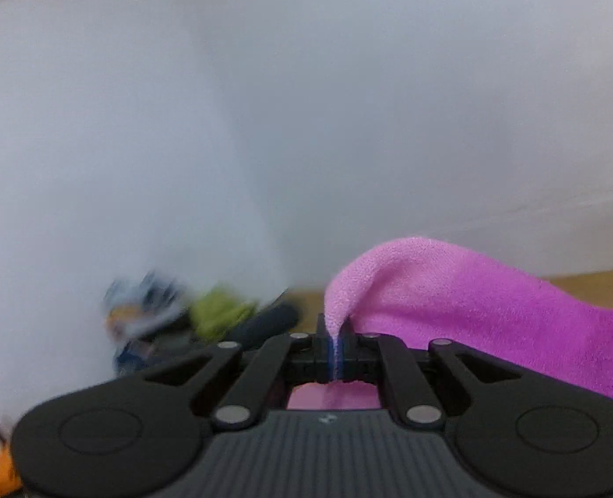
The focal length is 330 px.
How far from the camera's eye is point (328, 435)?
0.055 metres

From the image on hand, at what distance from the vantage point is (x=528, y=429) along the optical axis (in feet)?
0.153

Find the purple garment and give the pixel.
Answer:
(477, 304)

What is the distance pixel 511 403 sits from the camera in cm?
5.6

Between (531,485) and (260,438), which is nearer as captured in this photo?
(531,485)

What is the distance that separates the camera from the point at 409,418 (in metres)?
0.057

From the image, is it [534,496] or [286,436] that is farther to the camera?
[286,436]

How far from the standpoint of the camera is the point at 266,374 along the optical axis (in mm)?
80

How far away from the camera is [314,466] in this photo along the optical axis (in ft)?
0.153

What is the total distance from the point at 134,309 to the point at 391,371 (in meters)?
0.884

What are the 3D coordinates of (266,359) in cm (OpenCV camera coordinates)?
(-1.2, 3.1, 8.9)

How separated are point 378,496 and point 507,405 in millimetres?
37

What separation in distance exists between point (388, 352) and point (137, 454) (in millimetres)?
73

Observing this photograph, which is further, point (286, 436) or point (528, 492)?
point (286, 436)

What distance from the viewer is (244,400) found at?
0.067 meters

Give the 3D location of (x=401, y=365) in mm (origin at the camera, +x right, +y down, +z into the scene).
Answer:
(26, 32, 83)

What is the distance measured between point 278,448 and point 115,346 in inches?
38.17

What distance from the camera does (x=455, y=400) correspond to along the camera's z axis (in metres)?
0.069
